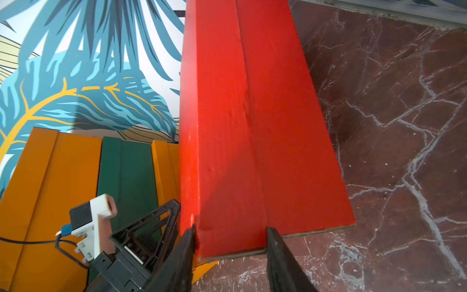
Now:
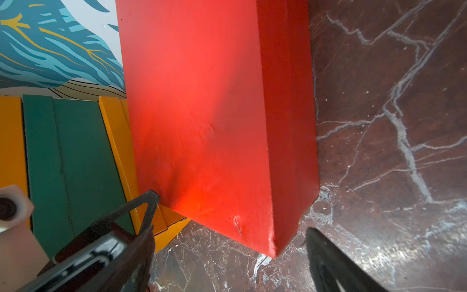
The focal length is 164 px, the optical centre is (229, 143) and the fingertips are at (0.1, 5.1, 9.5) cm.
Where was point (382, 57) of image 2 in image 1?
[396, 138]
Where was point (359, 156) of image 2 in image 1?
[385, 221]
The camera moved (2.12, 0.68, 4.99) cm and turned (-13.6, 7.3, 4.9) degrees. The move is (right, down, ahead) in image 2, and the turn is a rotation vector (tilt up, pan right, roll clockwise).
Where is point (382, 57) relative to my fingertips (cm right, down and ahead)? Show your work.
Same point in image 1: (396, 138)
Lens distortion: small, but non-square pixels can throw off triangulation
Depth by eye ≈ 15.0 cm
Right of the camera ≈ 14.0 cm
Down from the camera ≈ -7.4 cm
Offset = (right, down, depth) − fingertips = (14.0, -7.4, 15.0) − (0.1, 5.1, 9.5) = (13.9, -12.5, 5.5) cm
Between the fingers? no
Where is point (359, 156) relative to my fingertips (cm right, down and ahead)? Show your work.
Same point in image 1: (385, 221)
Lens distortion: small
With the camera's turn undone = (385, 221) rotated by (13.6, -7.3, -4.9) degrees = (345, 162)
Shift in x = 345 − 359 = -14 px
Pixels from centre = 345 − 229 = 116 px
Depth = (focal length × move right − pixels from centre × move ahead) ÷ shift = (164 × 2.12 − 116 × 4.99) ÷ (-14) = (347.68 − 578.84) ÷ (-14) = -231.16 ÷ (-14) = 16.5 cm
Right of the camera = (x − centre x) × depth ÷ focal length = (359 − 229) × 16.5 ÷ 164 = 13.1 cm
Down from the camera = (y − centre y) × depth ÷ focal length = (156 − 143) × 16.5 ÷ 164 = 1.3 cm
Offset = (right, down, depth) − fingertips = (13.1, 1.3, 16.5) − (0.1, 5.1, 9.5) = (13.0, -3.8, 7.0) cm
Between the fingers? no
